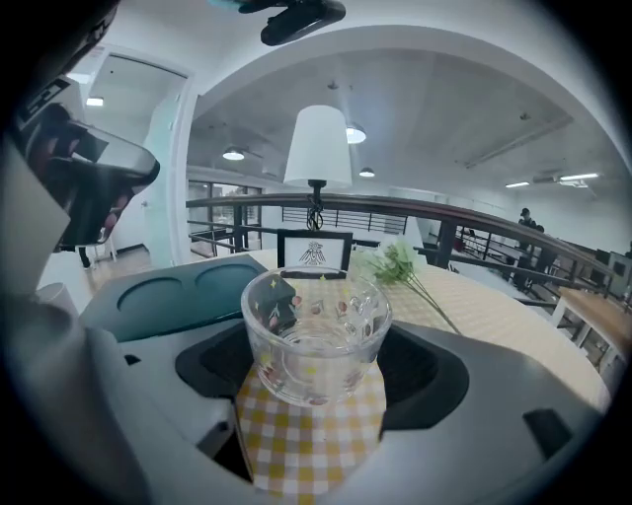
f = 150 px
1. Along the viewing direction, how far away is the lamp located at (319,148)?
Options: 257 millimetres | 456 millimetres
257 millimetres
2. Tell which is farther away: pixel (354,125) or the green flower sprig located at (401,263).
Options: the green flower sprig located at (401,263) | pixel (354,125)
pixel (354,125)
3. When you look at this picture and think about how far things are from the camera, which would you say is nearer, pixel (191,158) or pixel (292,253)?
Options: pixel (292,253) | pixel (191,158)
pixel (292,253)
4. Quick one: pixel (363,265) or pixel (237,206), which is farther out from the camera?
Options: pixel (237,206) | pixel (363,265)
pixel (237,206)
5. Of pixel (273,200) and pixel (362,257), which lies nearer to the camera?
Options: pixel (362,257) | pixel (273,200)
pixel (362,257)
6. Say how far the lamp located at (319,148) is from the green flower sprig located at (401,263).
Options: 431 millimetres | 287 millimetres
287 millimetres
